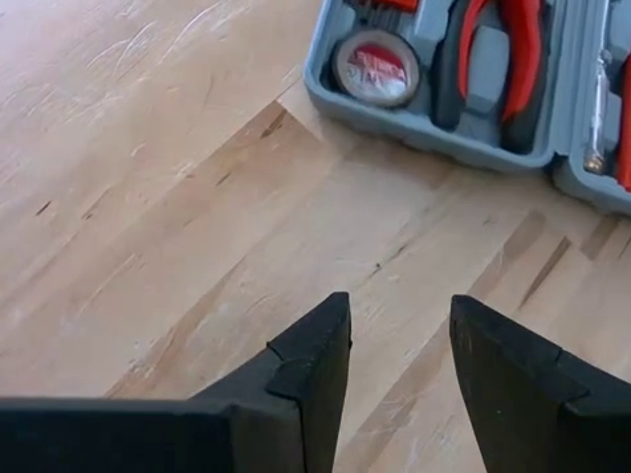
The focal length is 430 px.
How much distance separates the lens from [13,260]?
18.0cm

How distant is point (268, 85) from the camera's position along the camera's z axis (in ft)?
0.683

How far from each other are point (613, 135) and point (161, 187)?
21.5 centimetres

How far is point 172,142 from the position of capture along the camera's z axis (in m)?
0.197

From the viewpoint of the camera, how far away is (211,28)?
0.212 metres

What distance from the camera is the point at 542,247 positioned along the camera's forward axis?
0.205 m

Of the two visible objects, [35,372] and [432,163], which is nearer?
[35,372]

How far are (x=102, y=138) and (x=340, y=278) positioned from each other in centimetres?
11.9

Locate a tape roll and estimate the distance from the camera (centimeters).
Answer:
(377, 66), 19.6 centimeters

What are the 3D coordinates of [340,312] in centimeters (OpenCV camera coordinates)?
(0.6, 1.7, 9.5)

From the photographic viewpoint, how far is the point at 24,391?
170 millimetres

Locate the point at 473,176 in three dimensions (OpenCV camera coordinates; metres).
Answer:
(0.080, -0.030, 0.209)

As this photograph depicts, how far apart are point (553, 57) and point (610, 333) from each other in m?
0.142

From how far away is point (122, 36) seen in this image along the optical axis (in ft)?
0.677

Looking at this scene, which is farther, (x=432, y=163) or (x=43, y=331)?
(x=432, y=163)

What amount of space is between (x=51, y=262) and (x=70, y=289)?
0.044ft

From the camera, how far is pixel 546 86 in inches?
7.93
